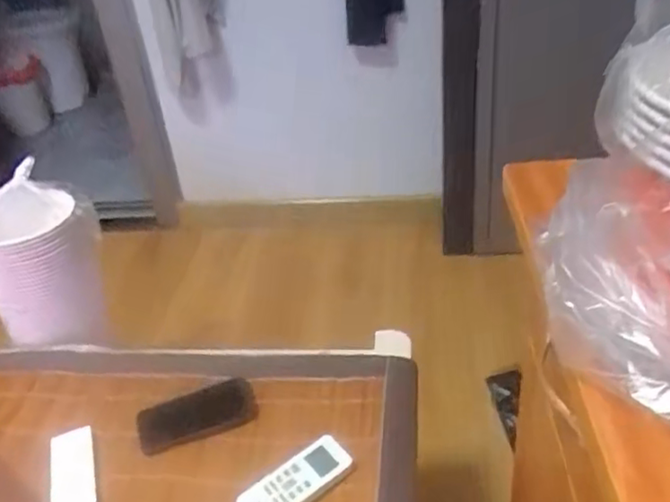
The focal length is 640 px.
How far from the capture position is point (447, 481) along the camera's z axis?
1.31 meters

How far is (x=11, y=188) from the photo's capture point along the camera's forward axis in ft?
3.42

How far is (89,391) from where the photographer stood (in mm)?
879

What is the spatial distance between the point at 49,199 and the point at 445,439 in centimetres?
87.8

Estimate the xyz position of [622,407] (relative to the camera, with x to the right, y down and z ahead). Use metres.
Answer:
(0.156, 0.085, 0.347)

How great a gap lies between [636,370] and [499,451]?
0.96 m

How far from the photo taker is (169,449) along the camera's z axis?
80.5cm

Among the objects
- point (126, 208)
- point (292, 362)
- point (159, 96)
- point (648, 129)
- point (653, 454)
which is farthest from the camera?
point (126, 208)

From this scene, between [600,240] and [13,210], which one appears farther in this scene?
[13,210]

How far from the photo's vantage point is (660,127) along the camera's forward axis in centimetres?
29.0

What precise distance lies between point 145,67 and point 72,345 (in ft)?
4.25

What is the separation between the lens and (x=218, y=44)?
174.6 cm

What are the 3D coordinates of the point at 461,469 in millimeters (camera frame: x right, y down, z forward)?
(257, 444, 1300)

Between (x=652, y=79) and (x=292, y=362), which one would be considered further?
(x=292, y=362)

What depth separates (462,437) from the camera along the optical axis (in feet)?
4.24

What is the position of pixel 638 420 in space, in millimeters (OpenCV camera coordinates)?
(162, 91, 341)

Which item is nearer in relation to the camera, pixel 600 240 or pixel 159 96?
pixel 600 240

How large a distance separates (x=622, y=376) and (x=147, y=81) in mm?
1971

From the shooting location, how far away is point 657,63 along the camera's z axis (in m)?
0.30

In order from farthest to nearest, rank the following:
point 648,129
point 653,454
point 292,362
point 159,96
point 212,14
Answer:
point 159,96 > point 212,14 > point 292,362 > point 653,454 > point 648,129

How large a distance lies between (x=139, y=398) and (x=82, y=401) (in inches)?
3.16

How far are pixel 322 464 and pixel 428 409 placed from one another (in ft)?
2.14

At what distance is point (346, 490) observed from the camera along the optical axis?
70.5 centimetres
